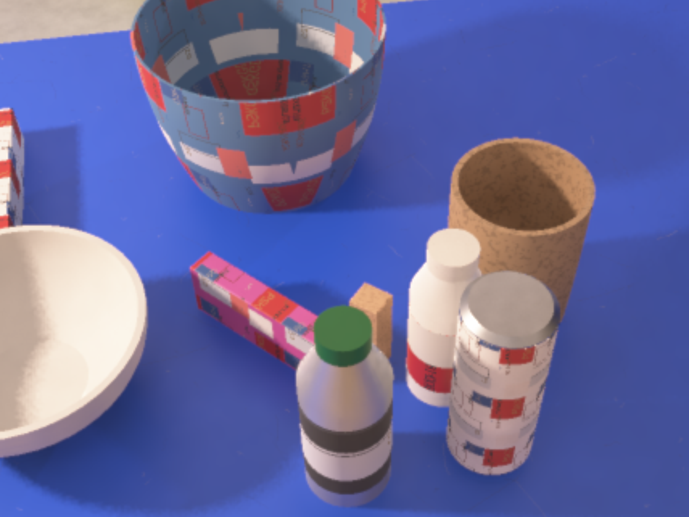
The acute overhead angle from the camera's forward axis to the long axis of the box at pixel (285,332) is 50°.
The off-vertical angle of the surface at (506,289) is 90°.
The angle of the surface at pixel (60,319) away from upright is 53°.
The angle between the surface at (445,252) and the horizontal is 0°.
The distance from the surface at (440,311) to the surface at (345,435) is 9 centimeters.
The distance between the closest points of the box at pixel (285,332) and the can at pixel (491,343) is 9 centimeters.
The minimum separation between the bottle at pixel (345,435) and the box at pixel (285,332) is 4 centimeters.
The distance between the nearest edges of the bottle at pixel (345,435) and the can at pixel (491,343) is 4 centimeters.
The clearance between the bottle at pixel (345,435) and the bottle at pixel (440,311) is 4 centimeters.
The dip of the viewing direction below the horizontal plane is 47°.
